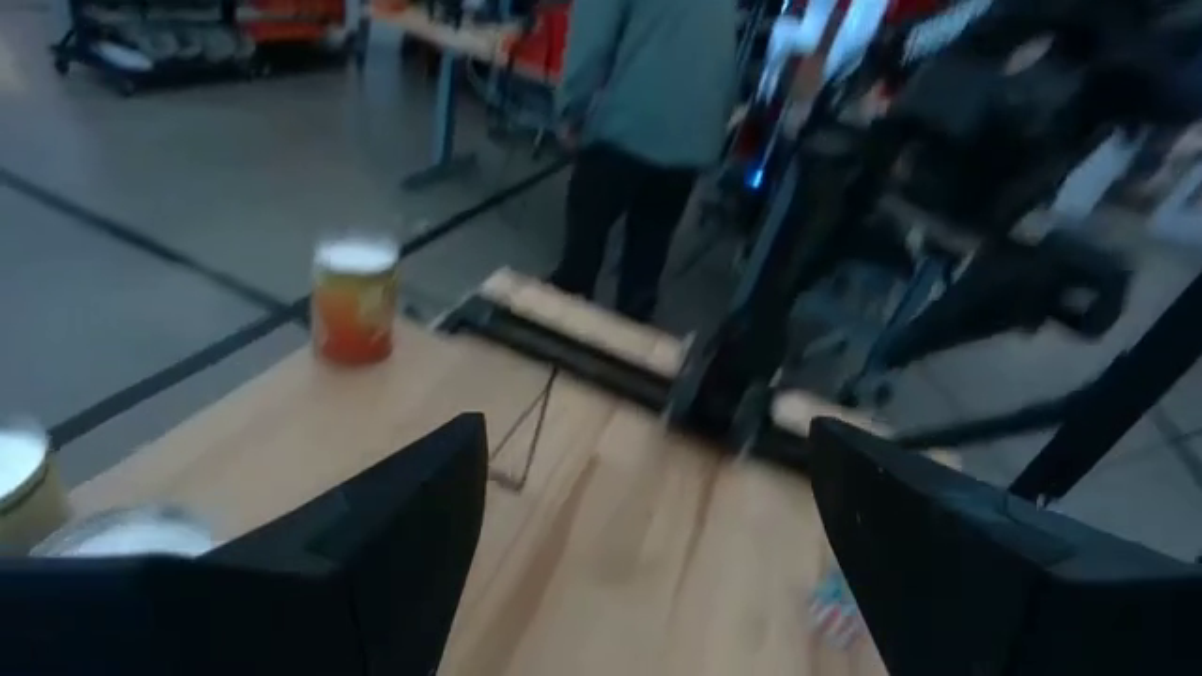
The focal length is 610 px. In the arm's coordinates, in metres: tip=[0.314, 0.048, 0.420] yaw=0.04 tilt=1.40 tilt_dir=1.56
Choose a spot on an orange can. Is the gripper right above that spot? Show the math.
Orange can: at (357, 260)
Going straight down, the gripper lands: below the picture
Offset right in the picture ≈ -0.171 m
Offset up in the picture ≈ 0.367 m
Picture right, in the arm's axes = (cos(yaw), sin(yaw)) = (cos(0.04), sin(0.04)) = (0.999, 0.040)
Picture up, in the arm's axes = (-sin(yaw), cos(yaw)) = (-0.040, 0.999)
Move = offset right × picture right + offset up × picture up = -0.171 × (0.999, 0.040) + 0.367 × (-0.040, 0.999) = (-0.186, 0.360) m
Target = tip + move = (0.314, 0.048) + (-0.186, 0.360) = (0.128, 0.408) m
Length of the move = √((-0.186)² + 0.360²) = 0.405 m
Lined up (within 0.02 m)? 0.405 ≥ 0.02, so no
